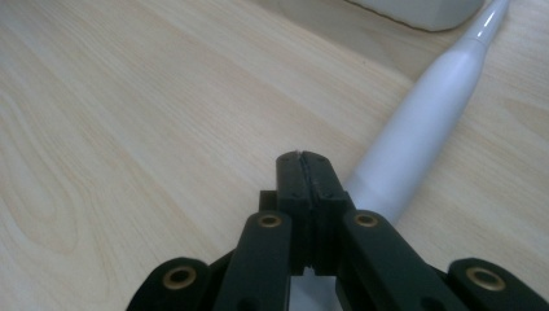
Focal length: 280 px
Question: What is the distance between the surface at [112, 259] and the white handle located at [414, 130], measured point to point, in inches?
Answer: Approximately 5.9 in.

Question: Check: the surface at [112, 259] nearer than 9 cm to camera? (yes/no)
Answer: No.

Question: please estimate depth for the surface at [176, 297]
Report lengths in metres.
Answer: Approximately 0.053 m.

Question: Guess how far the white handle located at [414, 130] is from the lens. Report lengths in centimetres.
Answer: Approximately 12.8 cm.

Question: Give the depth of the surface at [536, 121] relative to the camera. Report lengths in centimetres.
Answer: Approximately 13.4 cm.

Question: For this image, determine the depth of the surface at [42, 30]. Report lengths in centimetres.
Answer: Approximately 21.2 cm.

